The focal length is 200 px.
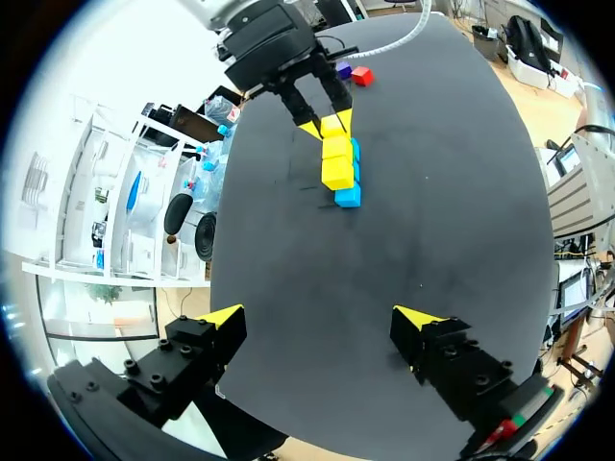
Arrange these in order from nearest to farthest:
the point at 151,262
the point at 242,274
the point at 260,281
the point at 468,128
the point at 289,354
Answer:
the point at 468,128, the point at 289,354, the point at 260,281, the point at 242,274, the point at 151,262

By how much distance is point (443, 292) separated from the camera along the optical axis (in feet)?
0.735

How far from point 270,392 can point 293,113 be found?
0.490 meters

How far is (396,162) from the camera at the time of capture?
0.279 meters

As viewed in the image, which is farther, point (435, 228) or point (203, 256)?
point (203, 256)

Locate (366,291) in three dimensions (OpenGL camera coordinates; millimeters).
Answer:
(70, -81, -274)

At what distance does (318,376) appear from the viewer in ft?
0.923

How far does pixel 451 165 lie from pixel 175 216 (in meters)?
1.305

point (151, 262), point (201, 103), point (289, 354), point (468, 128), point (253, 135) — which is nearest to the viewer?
point (468, 128)

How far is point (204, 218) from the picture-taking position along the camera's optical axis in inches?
44.69

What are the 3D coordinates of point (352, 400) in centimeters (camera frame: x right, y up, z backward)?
(5.8, -27.5, -24.7)

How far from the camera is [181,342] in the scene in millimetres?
60

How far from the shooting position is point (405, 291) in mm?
248

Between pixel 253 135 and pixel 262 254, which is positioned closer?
pixel 262 254

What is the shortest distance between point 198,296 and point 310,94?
1942mm

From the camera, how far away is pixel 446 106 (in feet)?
0.803

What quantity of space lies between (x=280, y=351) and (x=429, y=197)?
0.358m

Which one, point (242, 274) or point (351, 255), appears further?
point (242, 274)

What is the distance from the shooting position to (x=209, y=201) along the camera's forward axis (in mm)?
1247

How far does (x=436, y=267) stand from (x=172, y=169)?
1628 mm

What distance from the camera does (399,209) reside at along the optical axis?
0.884ft

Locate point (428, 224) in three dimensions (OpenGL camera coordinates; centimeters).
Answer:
(15.2, 1.4, -24.7)

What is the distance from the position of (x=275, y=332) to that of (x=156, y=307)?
315.2cm
